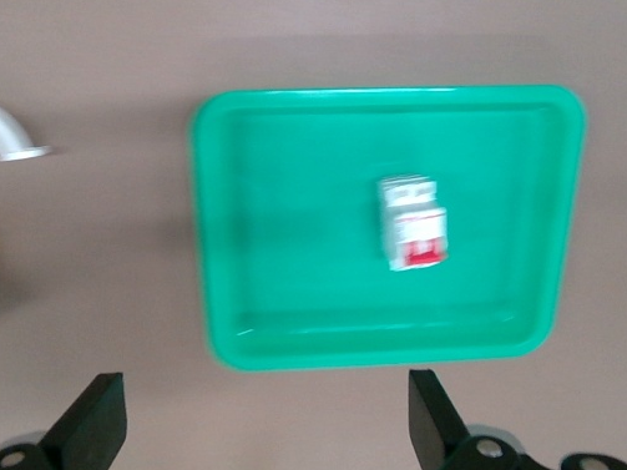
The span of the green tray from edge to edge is 13.2 inches.
